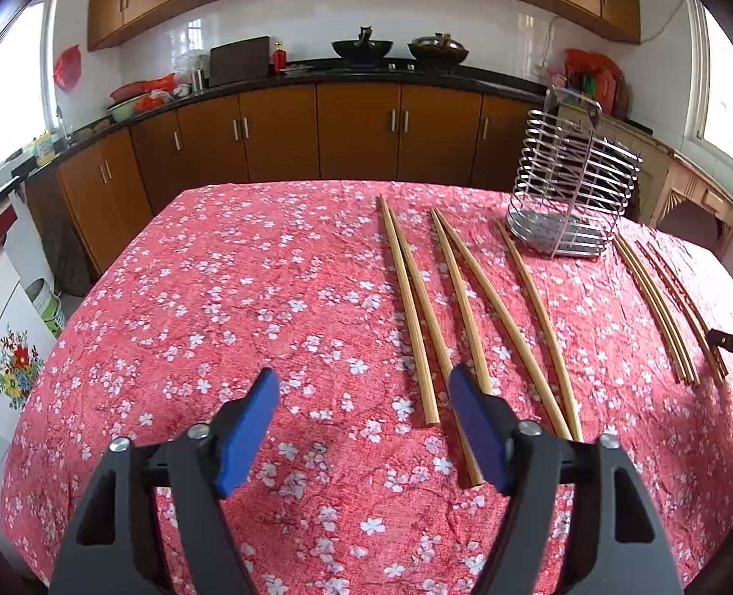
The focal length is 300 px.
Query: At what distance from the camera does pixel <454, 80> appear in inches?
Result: Roughly 40.2 inches.
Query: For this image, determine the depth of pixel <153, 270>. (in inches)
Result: The camera is 9.1 inches from pixel <153, 270>.
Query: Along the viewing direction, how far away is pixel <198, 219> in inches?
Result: Close to 11.6 inches.
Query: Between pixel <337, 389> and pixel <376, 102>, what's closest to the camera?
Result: Pixel <337, 389> sits closer.
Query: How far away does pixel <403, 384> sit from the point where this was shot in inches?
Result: 6.4 inches.
